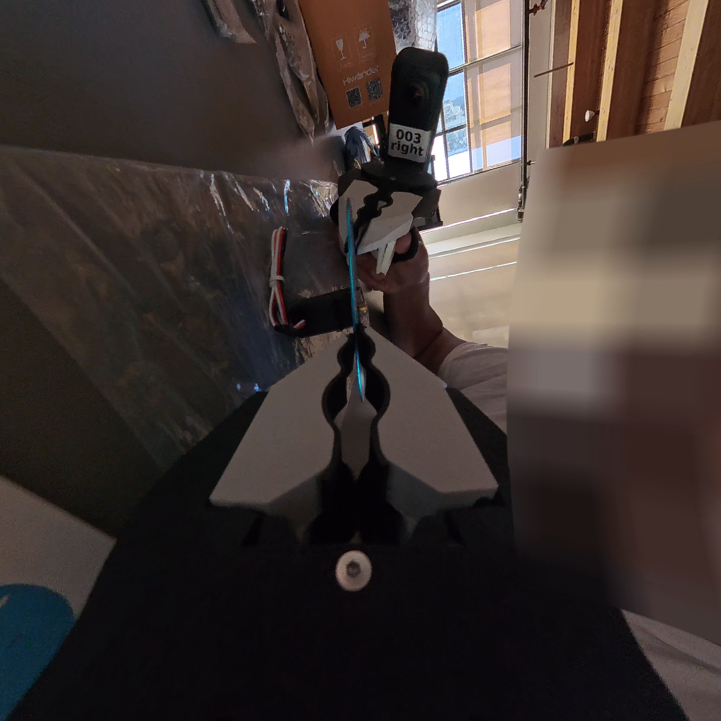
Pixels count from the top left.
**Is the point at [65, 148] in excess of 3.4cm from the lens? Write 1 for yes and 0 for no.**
1

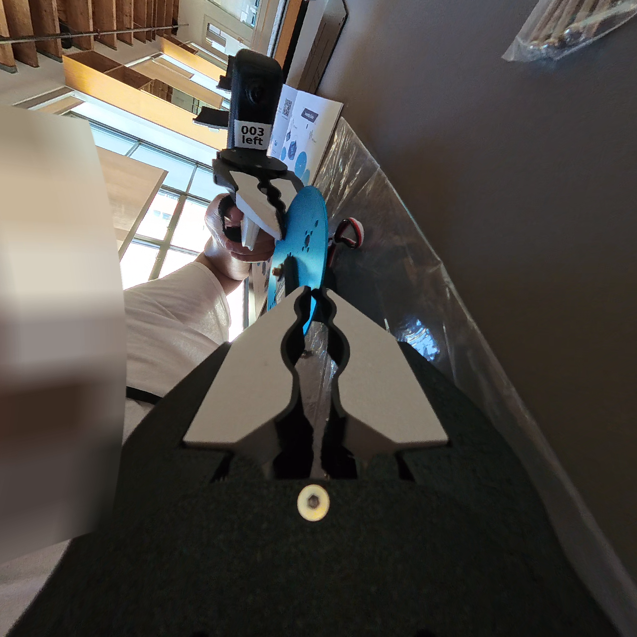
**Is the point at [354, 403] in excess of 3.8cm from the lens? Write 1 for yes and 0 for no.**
1

